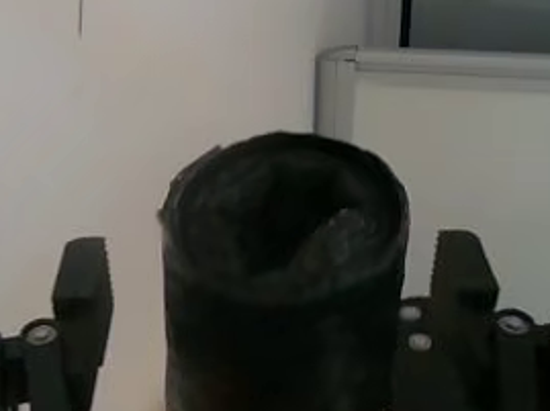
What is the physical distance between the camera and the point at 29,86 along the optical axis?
32.2 cm

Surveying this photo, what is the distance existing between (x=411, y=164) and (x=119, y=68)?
482 mm

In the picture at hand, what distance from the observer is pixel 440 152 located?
2.669 feet

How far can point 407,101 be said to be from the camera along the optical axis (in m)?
0.808

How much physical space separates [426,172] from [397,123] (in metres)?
0.058

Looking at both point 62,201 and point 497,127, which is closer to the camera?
point 62,201

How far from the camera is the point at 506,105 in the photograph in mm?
781

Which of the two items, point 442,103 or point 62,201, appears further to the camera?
point 442,103

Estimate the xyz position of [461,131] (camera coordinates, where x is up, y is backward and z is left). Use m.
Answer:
(0.074, -0.802, -0.184)

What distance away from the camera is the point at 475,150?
803mm

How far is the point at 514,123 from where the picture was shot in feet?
2.576

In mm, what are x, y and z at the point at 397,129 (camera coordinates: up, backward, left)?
(77, -819, -124)

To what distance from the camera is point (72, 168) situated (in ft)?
1.202

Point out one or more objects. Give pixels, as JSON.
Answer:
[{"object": "garbage bag", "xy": [285, 279]}]

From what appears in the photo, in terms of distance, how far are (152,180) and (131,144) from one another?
35 millimetres

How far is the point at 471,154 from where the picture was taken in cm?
80.6
